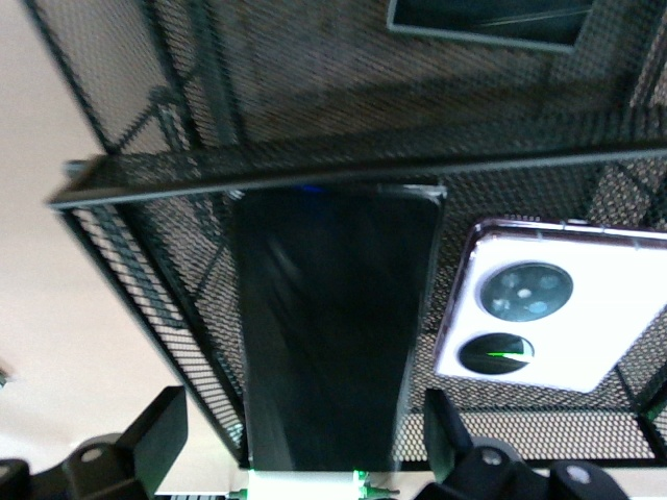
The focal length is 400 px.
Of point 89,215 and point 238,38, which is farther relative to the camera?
point 238,38

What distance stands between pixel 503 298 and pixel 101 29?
172mm

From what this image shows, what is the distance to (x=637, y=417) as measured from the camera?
0.236 metres

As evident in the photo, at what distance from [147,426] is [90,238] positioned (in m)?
0.065

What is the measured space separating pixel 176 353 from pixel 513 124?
0.162 meters

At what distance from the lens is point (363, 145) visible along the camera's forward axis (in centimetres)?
12.0

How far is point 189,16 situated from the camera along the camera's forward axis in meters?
0.197

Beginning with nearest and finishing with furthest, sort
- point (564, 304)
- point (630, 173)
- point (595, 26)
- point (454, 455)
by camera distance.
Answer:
1. point (454, 455)
2. point (564, 304)
3. point (595, 26)
4. point (630, 173)

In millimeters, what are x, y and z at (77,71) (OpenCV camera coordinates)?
(-78, -55, 121)

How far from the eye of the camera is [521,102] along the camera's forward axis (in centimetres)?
24.3

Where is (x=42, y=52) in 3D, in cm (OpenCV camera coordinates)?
(-17.4, -11.8, 23.7)

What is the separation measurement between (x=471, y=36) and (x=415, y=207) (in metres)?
0.079

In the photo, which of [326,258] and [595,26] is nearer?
[326,258]

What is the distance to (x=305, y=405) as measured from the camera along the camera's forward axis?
16.3 centimetres

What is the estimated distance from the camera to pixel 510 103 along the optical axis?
24.4cm

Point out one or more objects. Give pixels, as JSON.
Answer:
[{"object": "long black glass slab phone", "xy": [328, 323]}]

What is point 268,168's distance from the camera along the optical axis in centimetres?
11.3

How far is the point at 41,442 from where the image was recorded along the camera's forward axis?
603 mm
